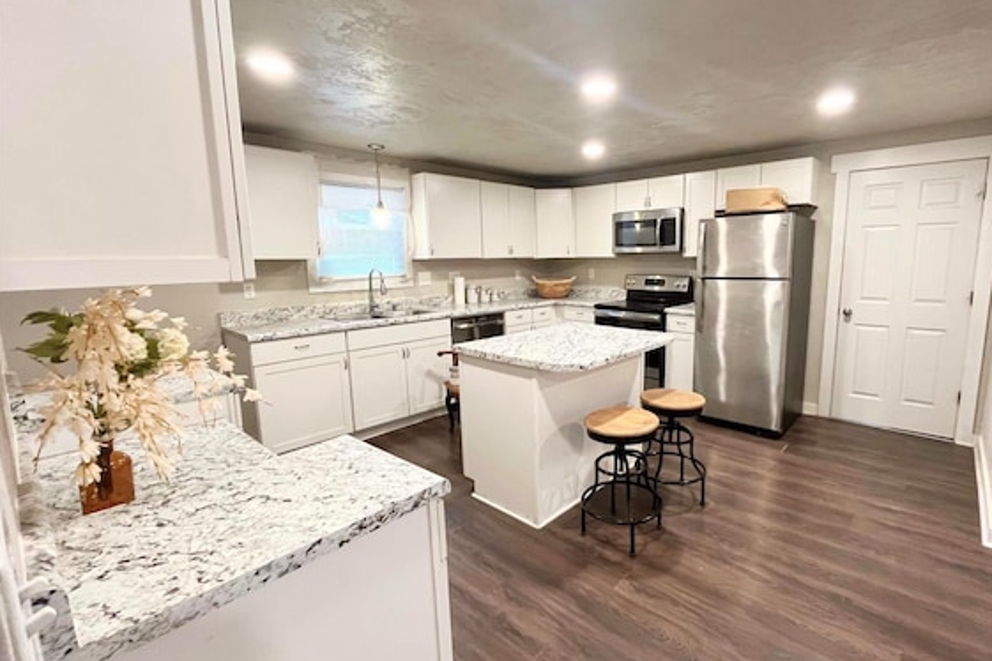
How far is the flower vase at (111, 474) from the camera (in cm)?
98.0
